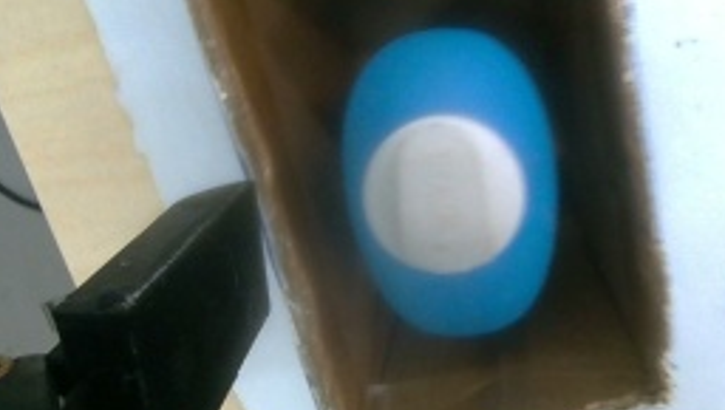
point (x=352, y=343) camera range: 19.4 centimetres
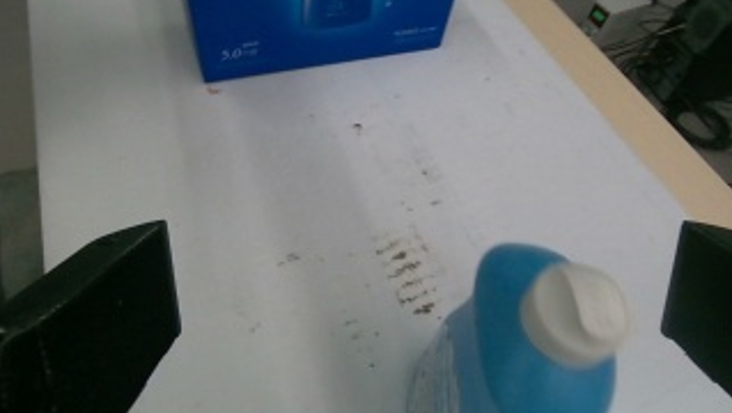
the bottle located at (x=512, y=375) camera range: 17.0 centimetres
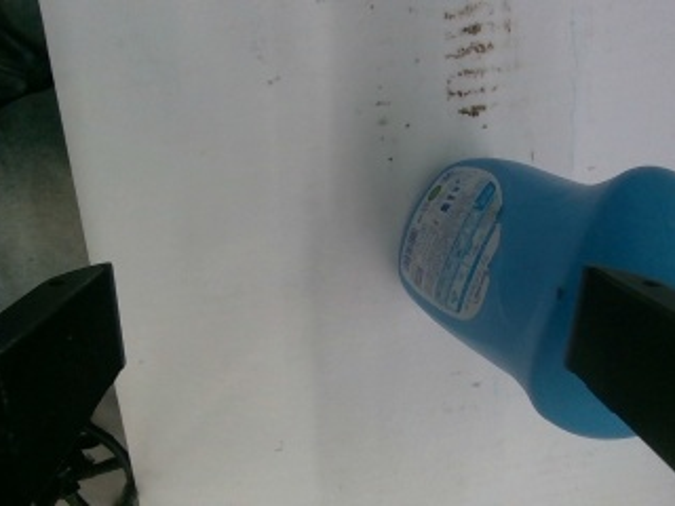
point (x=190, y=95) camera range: 25.5 centimetres
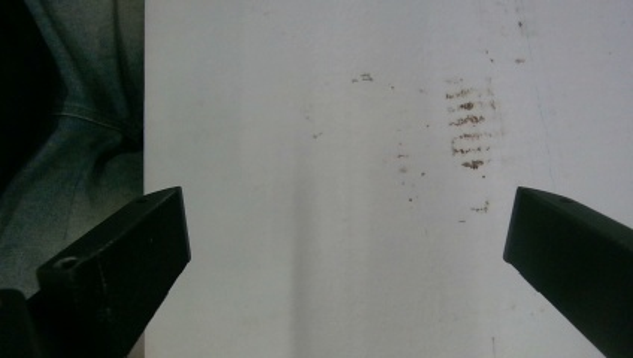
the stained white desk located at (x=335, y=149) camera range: 23.6 centimetres
